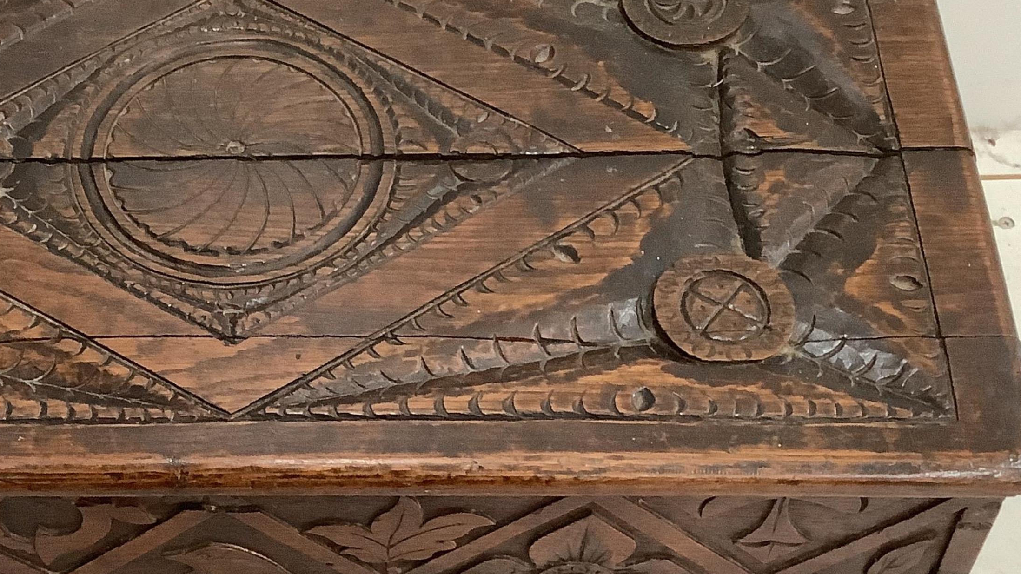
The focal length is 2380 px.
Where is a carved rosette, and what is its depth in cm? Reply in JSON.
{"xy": [724, 308], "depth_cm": 116.2}
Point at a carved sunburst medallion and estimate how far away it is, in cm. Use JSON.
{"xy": [235, 165], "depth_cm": 122.7}
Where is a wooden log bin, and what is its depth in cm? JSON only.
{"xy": [260, 331], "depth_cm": 117.4}
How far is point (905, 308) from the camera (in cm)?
116.1
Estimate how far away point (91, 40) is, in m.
1.268
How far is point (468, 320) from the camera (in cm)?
117.2
